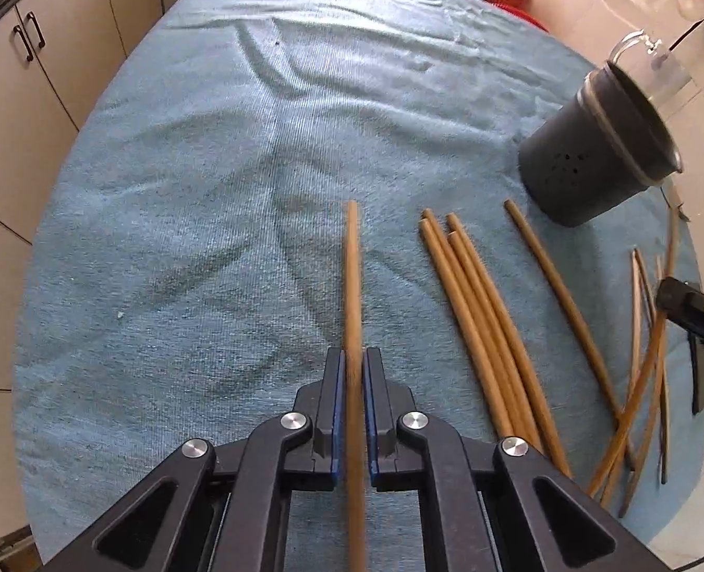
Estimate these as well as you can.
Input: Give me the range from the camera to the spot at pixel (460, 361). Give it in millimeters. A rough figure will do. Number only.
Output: 148
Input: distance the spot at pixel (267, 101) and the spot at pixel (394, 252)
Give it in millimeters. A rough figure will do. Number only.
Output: 119
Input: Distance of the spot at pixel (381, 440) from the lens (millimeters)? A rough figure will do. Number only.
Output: 74
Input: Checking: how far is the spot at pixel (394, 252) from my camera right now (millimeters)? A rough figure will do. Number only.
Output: 155
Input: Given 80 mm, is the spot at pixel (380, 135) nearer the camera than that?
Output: nope
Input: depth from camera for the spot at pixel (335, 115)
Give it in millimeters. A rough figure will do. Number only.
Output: 172
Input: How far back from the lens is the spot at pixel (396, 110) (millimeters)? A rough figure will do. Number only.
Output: 183
